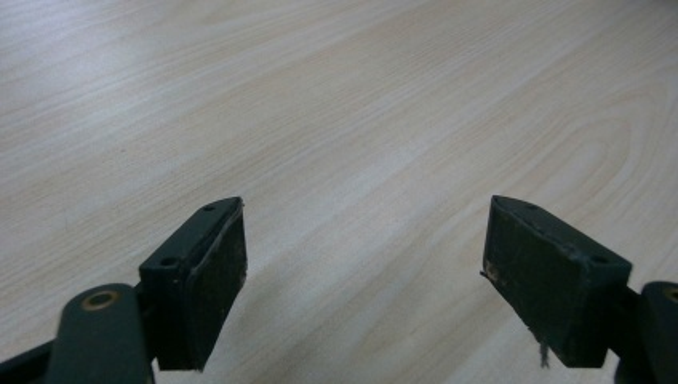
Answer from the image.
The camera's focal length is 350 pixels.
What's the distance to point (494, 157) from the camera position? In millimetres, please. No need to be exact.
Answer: 158
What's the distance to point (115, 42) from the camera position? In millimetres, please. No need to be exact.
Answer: 173
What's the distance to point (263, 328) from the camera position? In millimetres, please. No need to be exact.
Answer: 112
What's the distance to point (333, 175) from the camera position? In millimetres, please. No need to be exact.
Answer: 145
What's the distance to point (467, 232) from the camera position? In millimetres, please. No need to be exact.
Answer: 137
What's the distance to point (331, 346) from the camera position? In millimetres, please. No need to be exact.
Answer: 111
